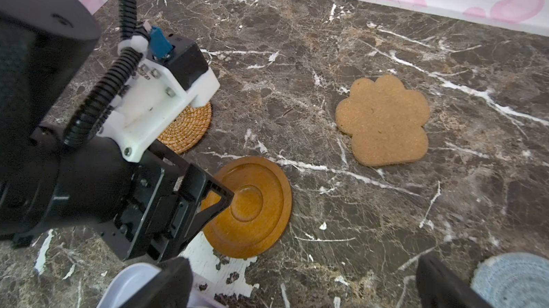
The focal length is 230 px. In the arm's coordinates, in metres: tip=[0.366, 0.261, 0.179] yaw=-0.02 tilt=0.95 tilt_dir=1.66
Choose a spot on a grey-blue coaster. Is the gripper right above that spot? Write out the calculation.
Grey-blue coaster: pixel (523, 284)
Where the gripper would land: (322, 264)
Gap right in the picture ≈ 0.183 m
Gap up in the picture ≈ -0.016 m
Picture right, in the arm's axes = (cos(yaw), sin(yaw)) = (cos(-0.02), sin(-0.02)) = (1.000, -0.020)
Picture up, in the arm's axes = (-sin(yaw), cos(yaw)) = (0.020, 1.000)
Move = gap right × picture right + gap up × picture up = 0.183 × (1.000, -0.020) + (-0.016) × (0.020, 1.000) = (0.183, -0.020) m
New position = tip + move = (0.366, 0.261) + (0.183, -0.020) = (0.549, 0.241) m
Length of the move = √(0.183² + (-0.020)²) = 0.184 m
Lined up (within 0.02 m)? 0.184 ≥ 0.02, so no
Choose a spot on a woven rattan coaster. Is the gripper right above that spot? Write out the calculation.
Woven rattan coaster: pixel (184, 133)
Where the gripper would land: (322, 264)
Gap right in the picture ≈ -0.187 m
Gap up in the picture ≈ 0.154 m
Picture right, in the arm's axes = (cos(yaw), sin(yaw)) = (cos(-0.02), sin(-0.02)) = (1.000, -0.020)
Picture up, in the arm's axes = (-sin(yaw), cos(yaw)) = (0.020, 1.000)
Move = gap right × picture right + gap up × picture up = -0.187 × (1.000, -0.020) + 0.154 × (0.020, 1.000) = (-0.184, 0.158) m
New position = tip + move = (0.366, 0.261) + (-0.184, 0.158) = (0.182, 0.419) m
Length of the move = √((-0.184)² + 0.158²) = 0.243 m
Lined up (within 0.02 m)? 0.243 ≥ 0.02, so no
